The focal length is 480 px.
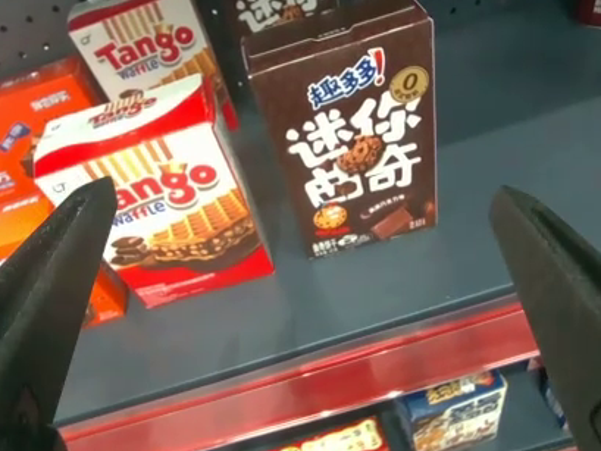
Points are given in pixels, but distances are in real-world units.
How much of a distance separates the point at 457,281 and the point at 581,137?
0.508 ft

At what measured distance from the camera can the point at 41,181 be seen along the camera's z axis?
0.792 ft

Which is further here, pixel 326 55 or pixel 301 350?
pixel 301 350

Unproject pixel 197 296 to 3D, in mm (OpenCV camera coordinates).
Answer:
(-72, 49, 339)

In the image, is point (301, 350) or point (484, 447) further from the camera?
point (484, 447)

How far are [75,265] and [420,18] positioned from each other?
200 millimetres

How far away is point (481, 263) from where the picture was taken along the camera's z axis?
317 mm

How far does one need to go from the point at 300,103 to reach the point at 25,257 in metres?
0.179

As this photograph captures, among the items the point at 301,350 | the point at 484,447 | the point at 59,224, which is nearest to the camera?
the point at 59,224

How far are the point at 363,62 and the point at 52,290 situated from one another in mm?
193

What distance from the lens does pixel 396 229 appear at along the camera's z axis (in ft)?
1.100

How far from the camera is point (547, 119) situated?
388 mm

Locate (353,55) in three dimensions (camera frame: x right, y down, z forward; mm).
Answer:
(25, -81, 237)

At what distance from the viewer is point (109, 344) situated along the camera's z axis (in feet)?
1.076

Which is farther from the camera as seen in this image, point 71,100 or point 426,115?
point 71,100

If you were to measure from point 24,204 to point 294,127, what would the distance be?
16.9 cm

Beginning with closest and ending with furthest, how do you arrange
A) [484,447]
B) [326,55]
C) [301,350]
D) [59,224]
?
[59,224] → [326,55] → [301,350] → [484,447]

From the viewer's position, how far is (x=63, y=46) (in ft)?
1.325

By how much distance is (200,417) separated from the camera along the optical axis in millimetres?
301

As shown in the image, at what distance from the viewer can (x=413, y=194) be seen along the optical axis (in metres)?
0.315

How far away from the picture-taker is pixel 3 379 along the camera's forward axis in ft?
0.235

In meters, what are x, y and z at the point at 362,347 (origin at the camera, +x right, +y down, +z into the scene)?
(0.036, 0.073, 0.296)

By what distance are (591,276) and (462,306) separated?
0.689 ft
